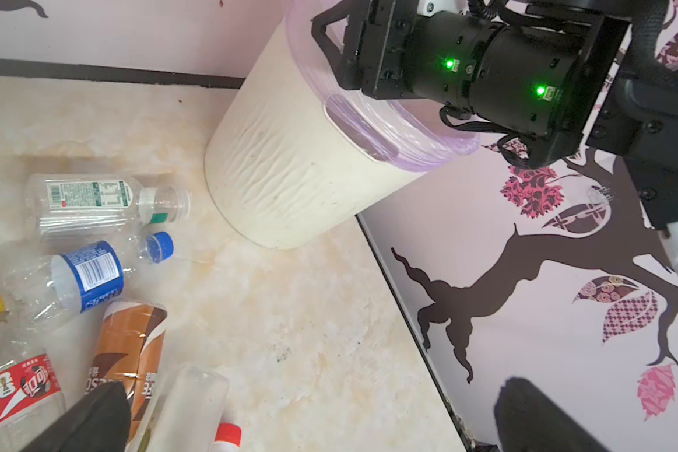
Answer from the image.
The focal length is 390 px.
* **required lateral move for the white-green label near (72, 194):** Left.
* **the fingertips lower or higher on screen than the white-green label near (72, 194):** Lower.
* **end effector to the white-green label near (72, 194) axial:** 28.0 cm.
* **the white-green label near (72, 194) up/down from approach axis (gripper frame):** 9.5 cm down.
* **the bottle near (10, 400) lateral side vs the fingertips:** Left.
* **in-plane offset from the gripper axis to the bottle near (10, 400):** 22.0 cm left, then 17.8 cm down.
